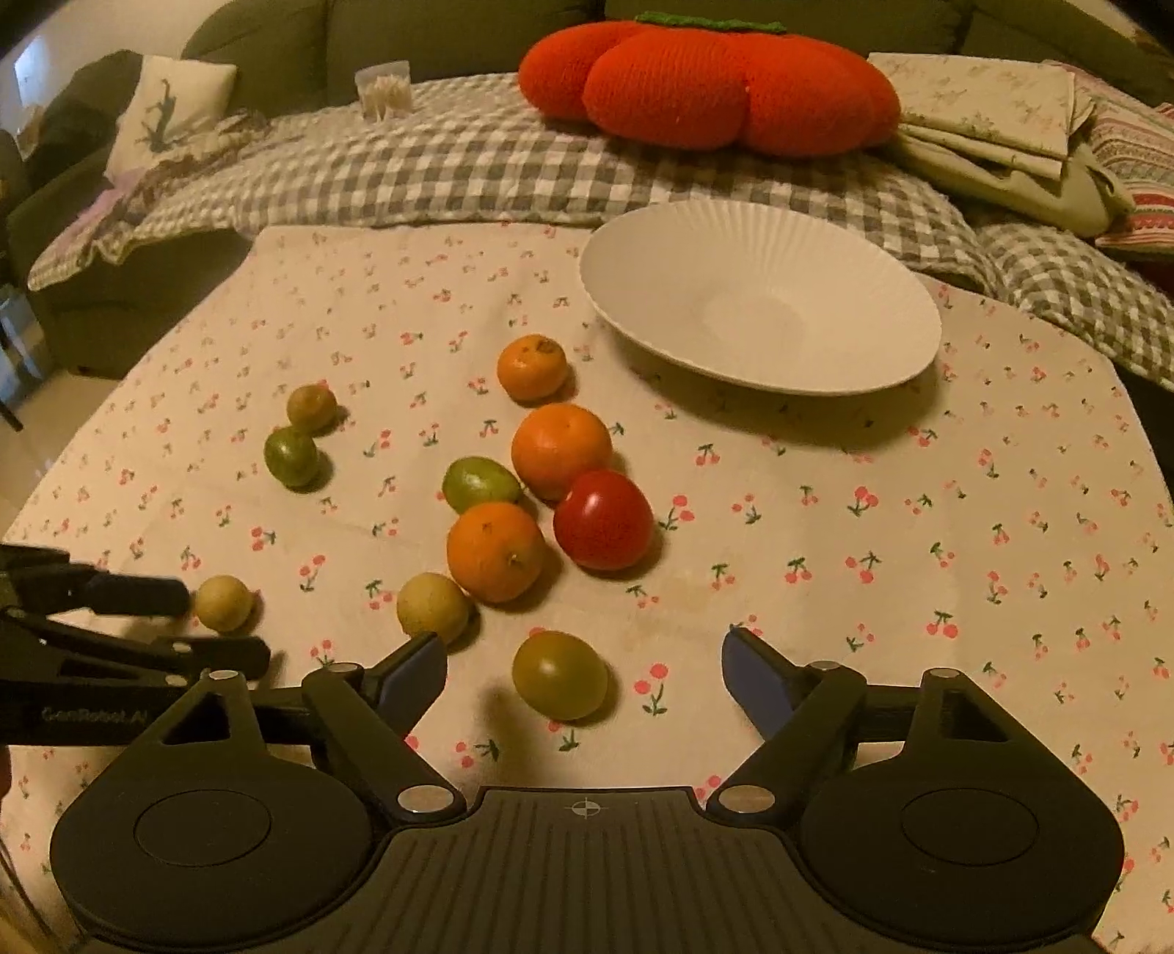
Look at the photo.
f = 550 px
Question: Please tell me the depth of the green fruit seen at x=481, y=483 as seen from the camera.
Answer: 21.5 centimetres.

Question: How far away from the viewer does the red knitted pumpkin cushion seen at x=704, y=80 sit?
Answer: 30.3 centimetres.

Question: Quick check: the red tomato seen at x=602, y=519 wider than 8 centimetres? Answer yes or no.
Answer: No.

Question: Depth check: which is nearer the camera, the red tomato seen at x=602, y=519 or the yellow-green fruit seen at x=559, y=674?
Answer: The yellow-green fruit.

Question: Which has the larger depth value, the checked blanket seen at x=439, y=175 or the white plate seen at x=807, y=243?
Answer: The checked blanket.

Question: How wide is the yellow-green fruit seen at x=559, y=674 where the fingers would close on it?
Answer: 3.3 centimetres.

